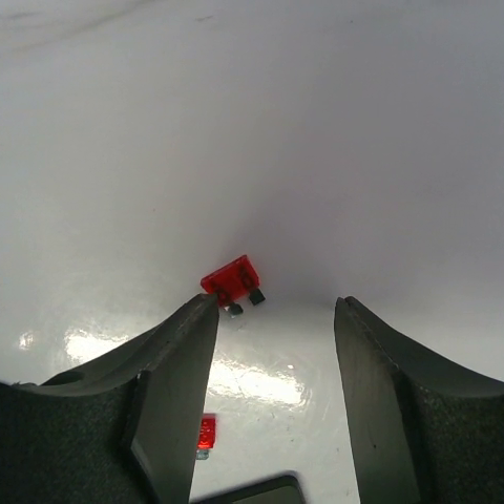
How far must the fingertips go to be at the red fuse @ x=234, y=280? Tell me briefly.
About 1.5 cm from the red fuse @ x=234, y=280.
